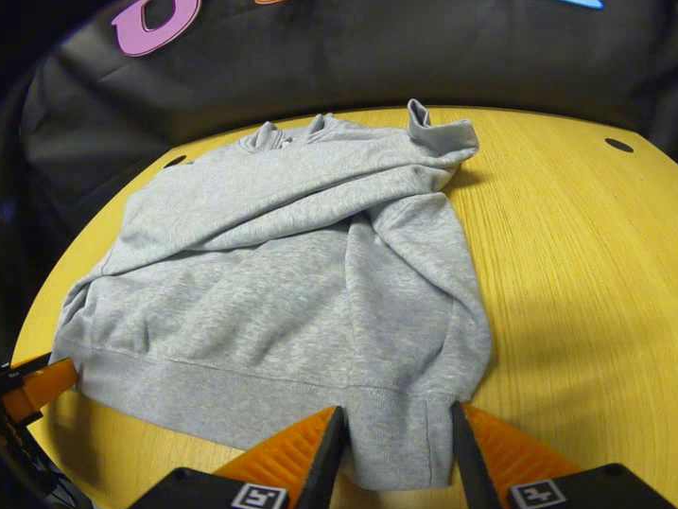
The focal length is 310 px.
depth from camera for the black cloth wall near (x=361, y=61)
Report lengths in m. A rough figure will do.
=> Approximately 0.45 metres
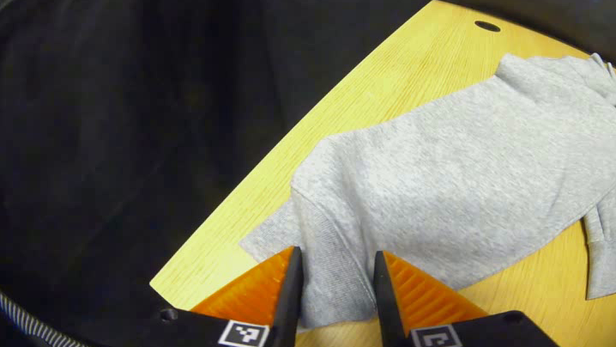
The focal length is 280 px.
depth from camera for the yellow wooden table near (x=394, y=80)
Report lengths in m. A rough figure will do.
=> Approximately 0.26 metres
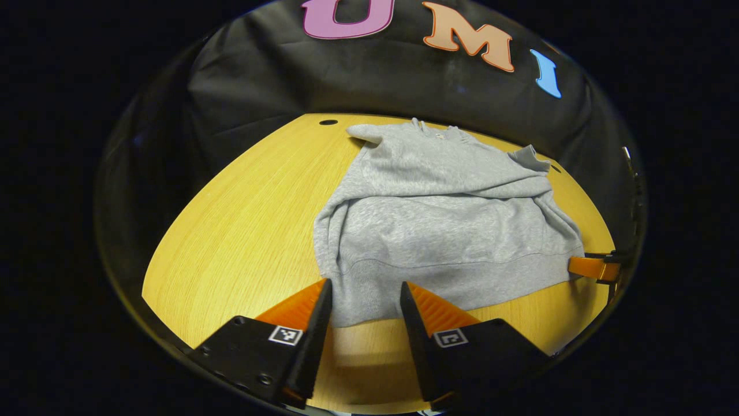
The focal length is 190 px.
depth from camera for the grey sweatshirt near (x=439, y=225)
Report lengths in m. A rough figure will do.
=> Approximately 0.17 metres
